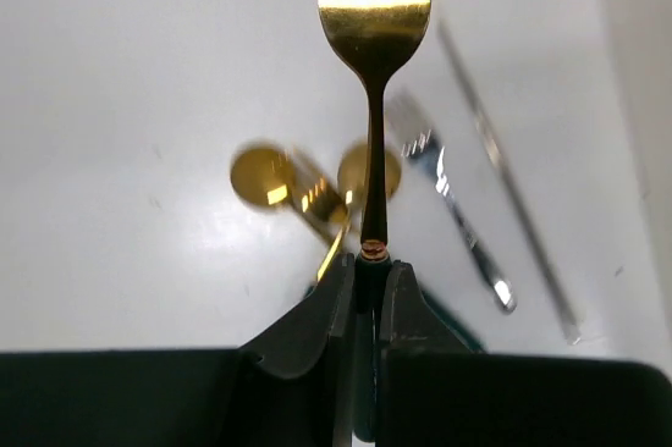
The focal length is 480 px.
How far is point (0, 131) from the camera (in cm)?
30.4
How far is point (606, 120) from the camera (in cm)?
32.9
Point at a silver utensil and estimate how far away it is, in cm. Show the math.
Position in the image: (568, 321)
Edge pixels: (441, 22), (577, 341)
Size in the image = sqrt((577 - 441)**2 + (341 - 22)**2) = 347 px
Actual size ~ 24.0 cm
Depth = focal length * actual size / size in the image = 480 * 24.0 / 347 = 33.2 cm
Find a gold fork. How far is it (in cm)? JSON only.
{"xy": [373, 5], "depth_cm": 11.6}
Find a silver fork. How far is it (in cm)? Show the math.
Position in the image: (422, 148)
Edge pixels: (394, 98), (509, 311)
Size in the image = sqrt((509 - 394)**2 + (311 - 98)**2) = 242 px
Actual size ~ 16.6 cm
Depth = focal length * actual size / size in the image = 480 * 16.6 / 242 = 32.9 cm
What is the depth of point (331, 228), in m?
0.32
